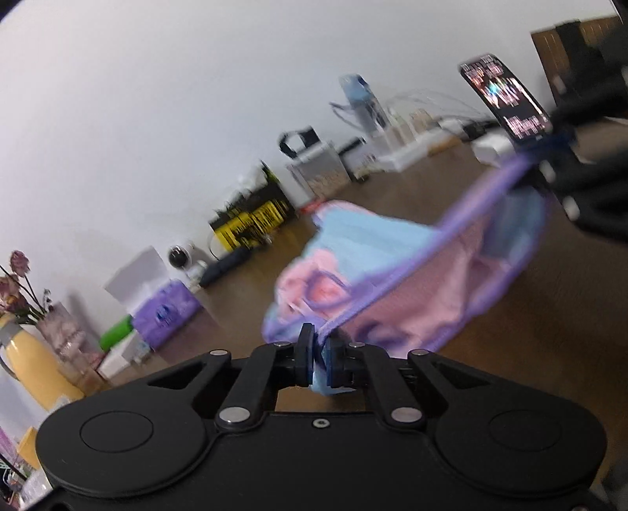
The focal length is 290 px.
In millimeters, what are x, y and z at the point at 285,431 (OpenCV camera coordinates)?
(-8, 38, 56)

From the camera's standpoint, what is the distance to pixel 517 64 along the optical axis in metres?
0.762

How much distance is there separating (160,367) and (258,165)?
0.494 metres

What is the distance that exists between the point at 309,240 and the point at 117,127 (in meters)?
0.638

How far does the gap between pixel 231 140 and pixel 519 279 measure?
71.9cm

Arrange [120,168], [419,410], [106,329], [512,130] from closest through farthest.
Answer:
[419,410] → [512,130] → [120,168] → [106,329]

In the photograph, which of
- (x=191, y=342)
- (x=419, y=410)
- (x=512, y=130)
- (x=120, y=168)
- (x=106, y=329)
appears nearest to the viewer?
(x=419, y=410)

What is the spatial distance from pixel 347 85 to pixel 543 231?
656 mm

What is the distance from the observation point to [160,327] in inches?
18.78

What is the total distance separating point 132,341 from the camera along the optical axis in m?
0.554

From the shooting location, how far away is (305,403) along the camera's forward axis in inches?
7.49

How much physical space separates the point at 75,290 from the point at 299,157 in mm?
800

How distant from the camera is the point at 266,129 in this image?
0.709 m

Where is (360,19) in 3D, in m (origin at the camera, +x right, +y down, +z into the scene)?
(0.120, -0.713, 0.657)

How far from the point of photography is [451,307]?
0.170 m

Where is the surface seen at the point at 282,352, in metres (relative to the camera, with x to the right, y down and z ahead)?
(-0.014, 0.034, 0.100)

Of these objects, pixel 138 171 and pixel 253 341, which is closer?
pixel 253 341

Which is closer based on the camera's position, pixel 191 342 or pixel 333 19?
pixel 191 342

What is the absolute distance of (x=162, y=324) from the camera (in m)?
0.480

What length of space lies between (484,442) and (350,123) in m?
0.823

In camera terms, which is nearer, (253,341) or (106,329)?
(253,341)

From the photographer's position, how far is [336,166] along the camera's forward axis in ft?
2.259

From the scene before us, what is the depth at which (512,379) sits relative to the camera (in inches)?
4.65
